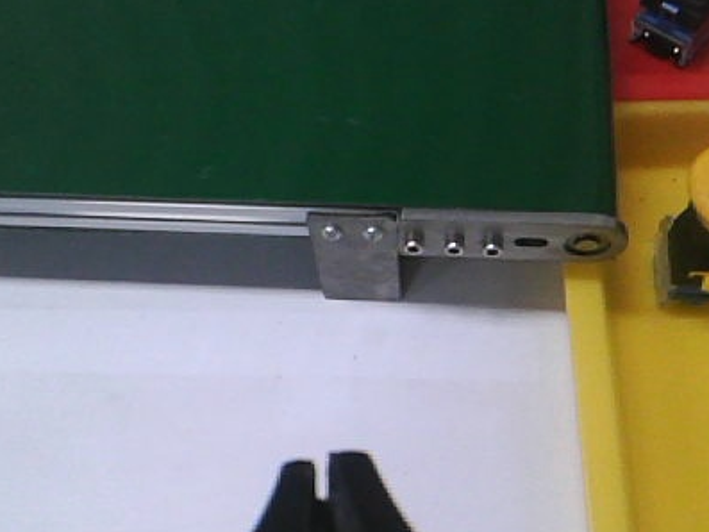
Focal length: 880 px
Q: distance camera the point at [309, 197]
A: approximately 323 mm
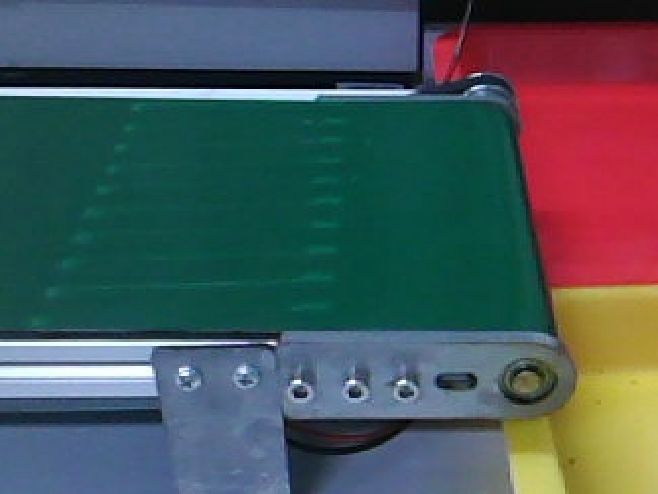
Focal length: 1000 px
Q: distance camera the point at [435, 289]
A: approximately 285 mm
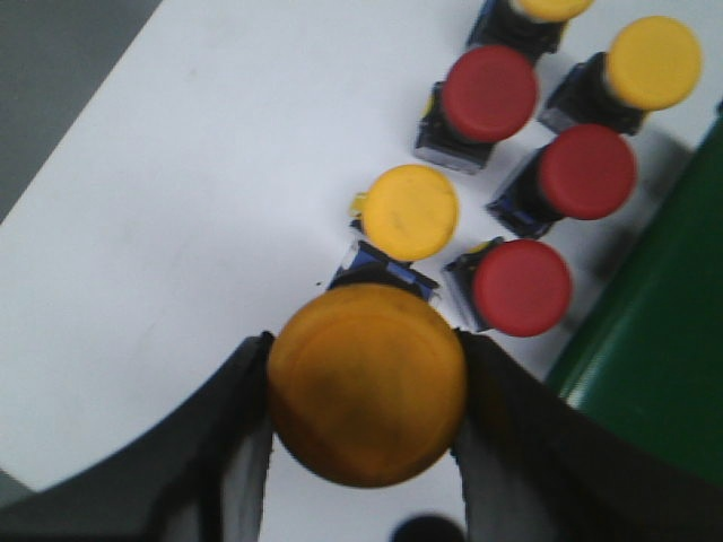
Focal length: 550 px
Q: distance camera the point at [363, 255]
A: approximately 253 mm
